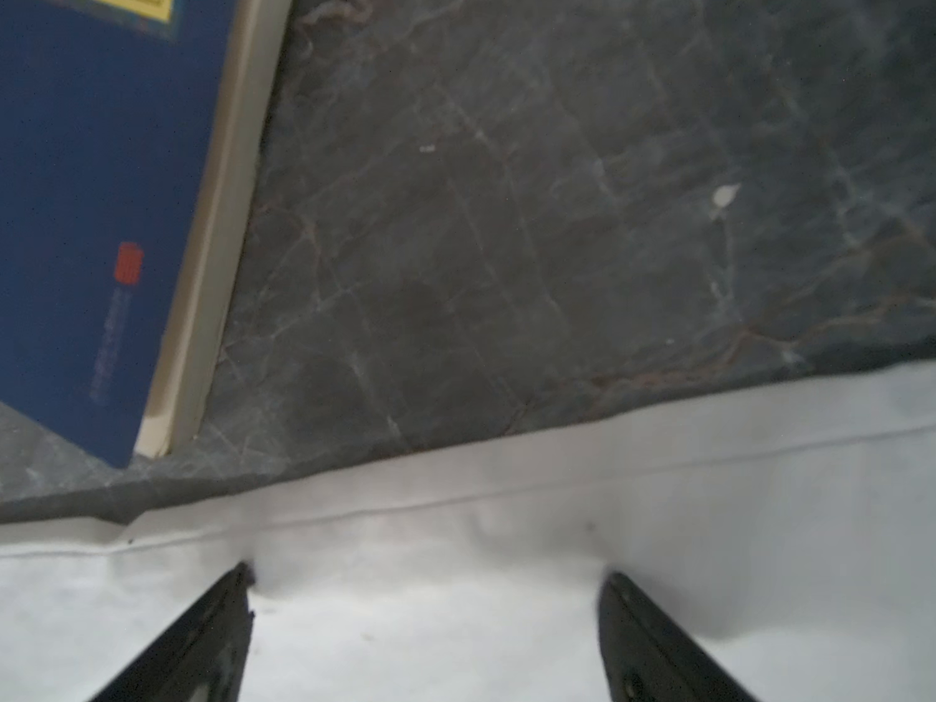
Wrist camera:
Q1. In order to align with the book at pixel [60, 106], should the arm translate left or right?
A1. Left

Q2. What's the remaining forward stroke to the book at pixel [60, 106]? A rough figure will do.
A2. 3cm

